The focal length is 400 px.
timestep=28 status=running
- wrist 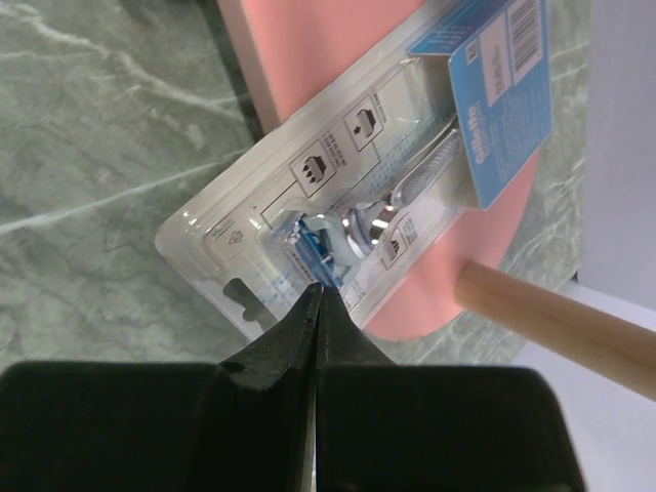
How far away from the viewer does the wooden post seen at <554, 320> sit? 210 mm.
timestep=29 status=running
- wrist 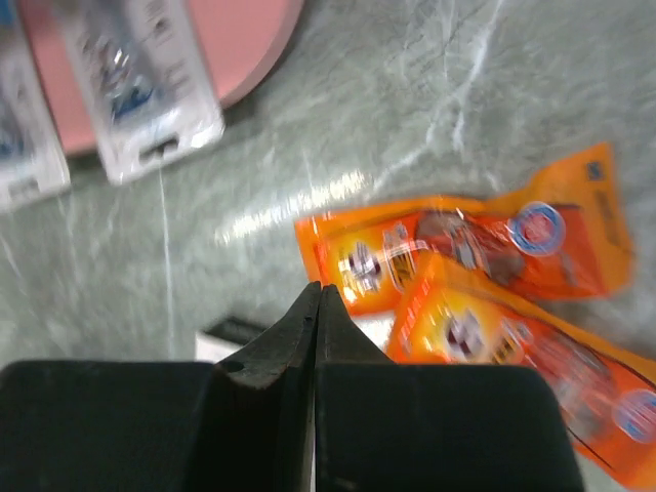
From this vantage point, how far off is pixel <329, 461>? 29 mm.
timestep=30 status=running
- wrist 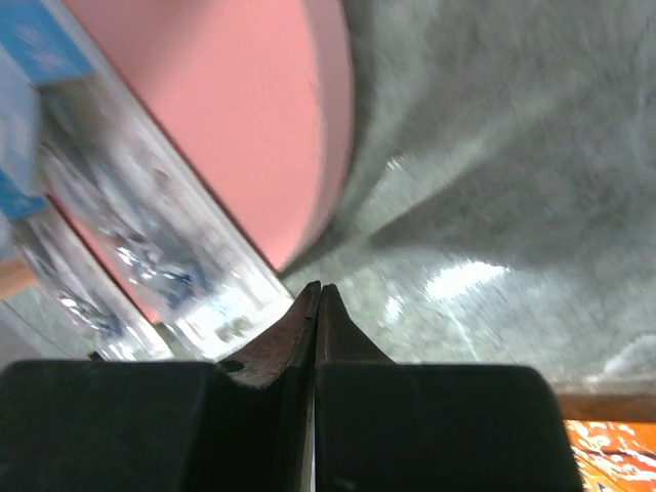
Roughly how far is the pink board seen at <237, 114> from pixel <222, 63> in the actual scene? 14 mm.
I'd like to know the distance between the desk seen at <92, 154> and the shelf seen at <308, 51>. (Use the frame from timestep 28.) 77 mm.
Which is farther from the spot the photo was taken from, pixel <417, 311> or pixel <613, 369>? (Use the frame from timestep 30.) Pixel <417, 311>.
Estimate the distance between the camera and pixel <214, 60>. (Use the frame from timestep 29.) 240 mm.
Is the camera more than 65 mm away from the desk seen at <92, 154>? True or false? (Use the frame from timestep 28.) True.
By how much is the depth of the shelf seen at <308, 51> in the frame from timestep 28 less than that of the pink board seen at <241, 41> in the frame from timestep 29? 101 mm.
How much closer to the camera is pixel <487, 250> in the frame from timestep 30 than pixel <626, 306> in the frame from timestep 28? 357 mm.
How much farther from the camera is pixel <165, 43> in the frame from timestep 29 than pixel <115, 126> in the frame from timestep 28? 116 mm.
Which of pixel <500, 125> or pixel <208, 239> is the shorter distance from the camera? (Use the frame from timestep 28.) Pixel <208, 239>.
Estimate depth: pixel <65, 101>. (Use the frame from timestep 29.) 285 mm.
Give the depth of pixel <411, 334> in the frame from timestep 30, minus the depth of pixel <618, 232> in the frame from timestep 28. -269 mm.
